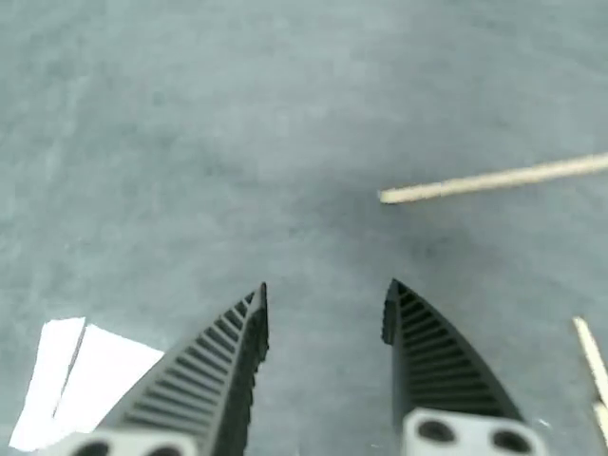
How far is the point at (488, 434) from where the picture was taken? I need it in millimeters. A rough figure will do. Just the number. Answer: 72
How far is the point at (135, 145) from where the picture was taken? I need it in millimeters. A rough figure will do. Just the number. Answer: 215
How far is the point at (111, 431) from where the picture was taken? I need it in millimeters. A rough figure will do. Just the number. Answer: 74
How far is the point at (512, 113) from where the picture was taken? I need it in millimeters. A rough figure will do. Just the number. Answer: 231
